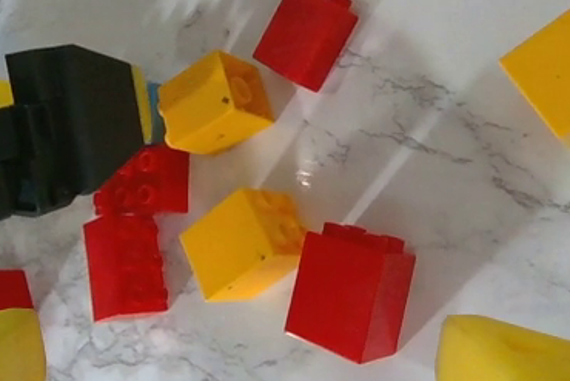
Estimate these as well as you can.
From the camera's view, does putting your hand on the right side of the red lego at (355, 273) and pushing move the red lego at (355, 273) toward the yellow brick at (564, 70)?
no
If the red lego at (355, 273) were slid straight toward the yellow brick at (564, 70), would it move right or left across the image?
right
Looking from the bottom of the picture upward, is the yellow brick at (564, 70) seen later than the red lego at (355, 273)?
yes
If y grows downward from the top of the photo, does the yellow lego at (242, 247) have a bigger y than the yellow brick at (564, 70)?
yes
